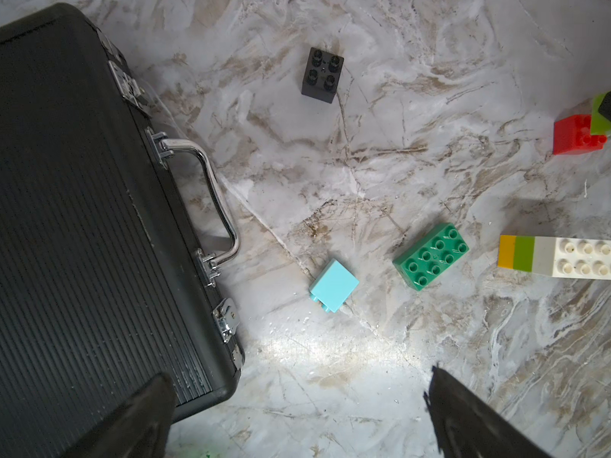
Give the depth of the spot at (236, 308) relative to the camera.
around 25.6 centimeters
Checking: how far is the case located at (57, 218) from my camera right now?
around 18.4 centimeters
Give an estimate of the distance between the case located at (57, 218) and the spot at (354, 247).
around 24.4 centimeters
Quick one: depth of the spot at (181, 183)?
around 25.0 centimeters
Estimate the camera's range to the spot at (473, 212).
around 27.4 centimeters
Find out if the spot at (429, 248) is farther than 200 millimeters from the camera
yes
